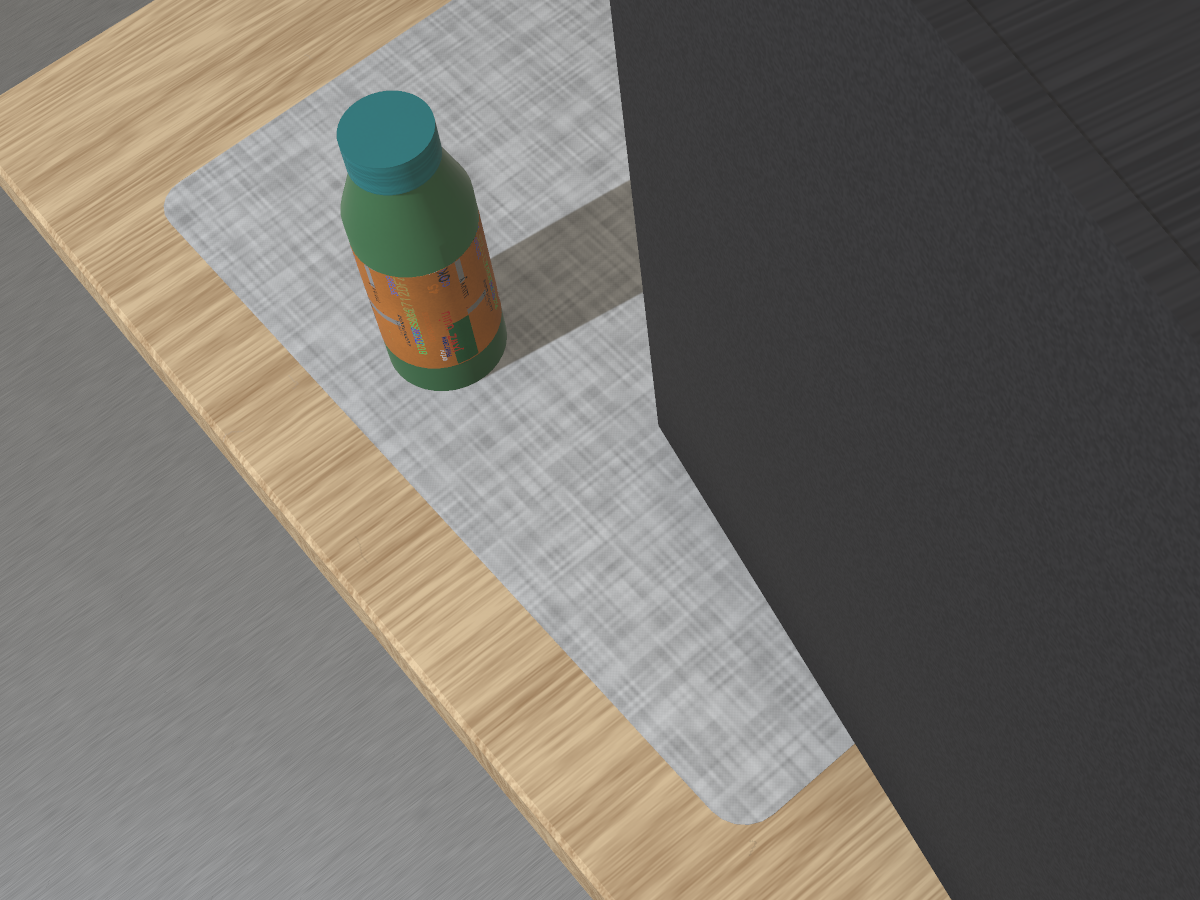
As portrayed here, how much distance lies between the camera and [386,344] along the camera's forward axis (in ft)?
2.022

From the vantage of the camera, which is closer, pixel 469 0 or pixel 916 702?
pixel 916 702

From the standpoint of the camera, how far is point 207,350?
642mm

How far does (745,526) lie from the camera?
554 mm

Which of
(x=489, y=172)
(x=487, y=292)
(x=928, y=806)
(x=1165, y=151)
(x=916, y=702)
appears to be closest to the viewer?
(x=1165, y=151)

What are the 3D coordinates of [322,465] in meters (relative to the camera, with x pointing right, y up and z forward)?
(-0.096, -0.005, 0.614)

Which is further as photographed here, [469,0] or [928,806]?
[469,0]

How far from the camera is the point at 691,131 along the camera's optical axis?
41.9 centimetres

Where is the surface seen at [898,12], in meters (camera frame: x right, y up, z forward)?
(0.048, 0.070, 0.284)

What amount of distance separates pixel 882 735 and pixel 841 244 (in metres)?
0.198

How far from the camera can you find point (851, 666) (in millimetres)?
507

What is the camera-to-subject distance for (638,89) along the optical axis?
17.53 inches

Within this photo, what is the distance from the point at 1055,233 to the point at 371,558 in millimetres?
363

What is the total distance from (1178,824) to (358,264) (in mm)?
335

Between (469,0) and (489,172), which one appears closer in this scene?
(489,172)

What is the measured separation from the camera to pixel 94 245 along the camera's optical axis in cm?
67.0

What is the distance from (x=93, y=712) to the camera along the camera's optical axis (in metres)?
1.578

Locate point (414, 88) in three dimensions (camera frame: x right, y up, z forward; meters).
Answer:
(-0.072, 0.141, 0.695)

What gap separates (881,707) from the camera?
49.6 centimetres

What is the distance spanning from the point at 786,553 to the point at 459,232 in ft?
0.474

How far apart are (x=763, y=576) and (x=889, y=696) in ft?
0.288

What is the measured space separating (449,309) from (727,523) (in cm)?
11.5

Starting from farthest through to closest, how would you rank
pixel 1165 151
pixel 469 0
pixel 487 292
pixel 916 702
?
pixel 469 0, pixel 487 292, pixel 916 702, pixel 1165 151
